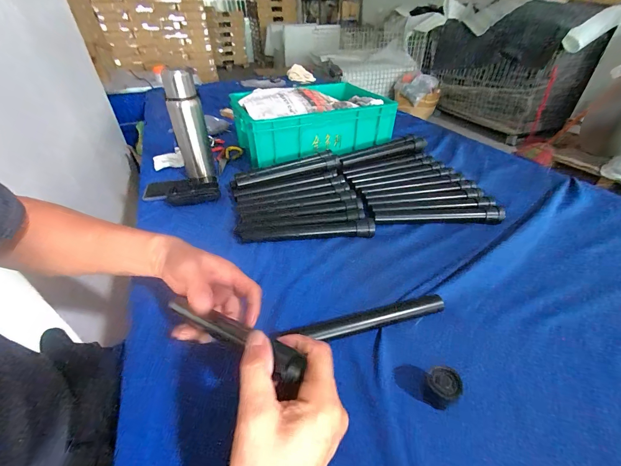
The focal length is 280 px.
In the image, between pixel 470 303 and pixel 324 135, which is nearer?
pixel 470 303

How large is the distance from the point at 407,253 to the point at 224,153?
621 millimetres

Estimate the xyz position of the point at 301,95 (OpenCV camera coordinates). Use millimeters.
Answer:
(-24, -376, 772)

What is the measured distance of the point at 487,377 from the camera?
33.3 cm

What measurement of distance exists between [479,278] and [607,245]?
0.852 feet

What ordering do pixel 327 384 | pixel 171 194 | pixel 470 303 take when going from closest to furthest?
pixel 327 384, pixel 470 303, pixel 171 194

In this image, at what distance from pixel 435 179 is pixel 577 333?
1.298 ft

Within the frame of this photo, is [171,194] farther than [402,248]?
Yes

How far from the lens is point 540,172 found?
0.711 metres

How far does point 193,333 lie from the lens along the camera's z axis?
319 mm

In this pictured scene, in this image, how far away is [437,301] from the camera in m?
0.393

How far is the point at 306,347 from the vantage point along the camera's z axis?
0.230m

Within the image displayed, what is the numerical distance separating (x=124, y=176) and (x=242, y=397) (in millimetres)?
1314

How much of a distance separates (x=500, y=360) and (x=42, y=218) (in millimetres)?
581

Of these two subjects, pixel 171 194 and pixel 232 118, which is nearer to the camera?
pixel 171 194

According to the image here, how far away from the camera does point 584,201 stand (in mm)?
609

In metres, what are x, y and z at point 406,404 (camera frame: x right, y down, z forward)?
(0.104, 0.187, 0.309)

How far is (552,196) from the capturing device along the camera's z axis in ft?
2.029

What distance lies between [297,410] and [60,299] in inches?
39.47

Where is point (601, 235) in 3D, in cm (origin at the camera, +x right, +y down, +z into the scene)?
(52.8, 0.5, 51.4)

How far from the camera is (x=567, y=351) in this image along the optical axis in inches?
13.88

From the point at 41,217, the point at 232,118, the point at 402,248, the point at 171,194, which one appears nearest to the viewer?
the point at 41,217

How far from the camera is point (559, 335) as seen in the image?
0.370 metres
